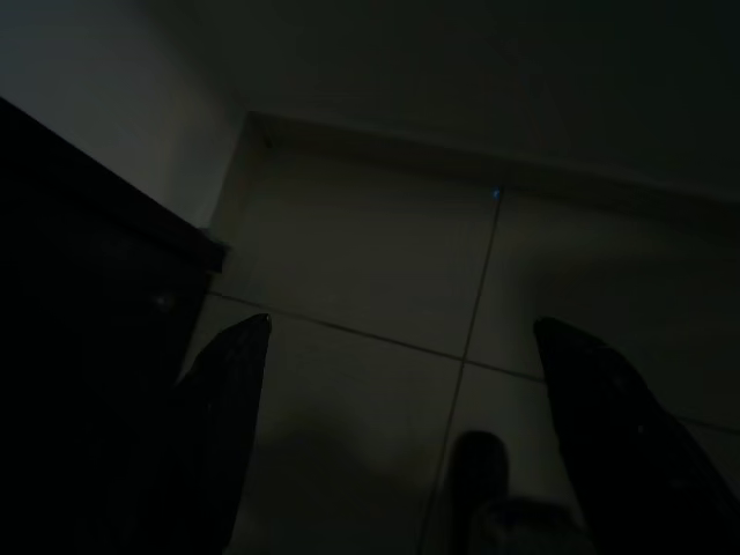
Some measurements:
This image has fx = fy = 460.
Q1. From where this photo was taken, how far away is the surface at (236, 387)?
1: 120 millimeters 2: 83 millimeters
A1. 2

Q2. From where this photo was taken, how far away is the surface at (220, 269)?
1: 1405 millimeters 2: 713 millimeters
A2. 2

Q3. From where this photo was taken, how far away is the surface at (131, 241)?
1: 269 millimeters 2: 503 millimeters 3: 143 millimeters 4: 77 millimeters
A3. 2

